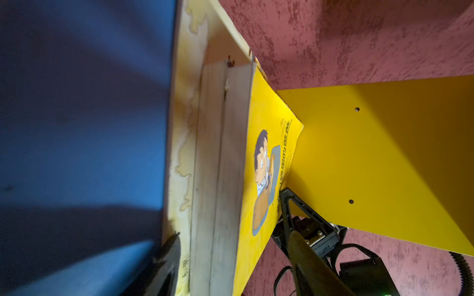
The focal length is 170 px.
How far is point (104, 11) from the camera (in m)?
0.063
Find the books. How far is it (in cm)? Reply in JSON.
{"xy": [266, 115], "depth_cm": 11.9}
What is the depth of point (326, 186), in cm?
25.9
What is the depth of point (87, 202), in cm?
6.2
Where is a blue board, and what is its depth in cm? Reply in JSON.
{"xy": [77, 128], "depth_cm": 5.8}
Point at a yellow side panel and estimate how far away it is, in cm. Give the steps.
Pixel: (384, 154)
Edges: (376, 83), (376, 233)
Size in pixels = 233 - 83 = 150 px
Actual size ≈ 19.9 cm
Distance = focal length × actual size / size in pixels = 170 × 19.9 / 150 = 22.6 cm
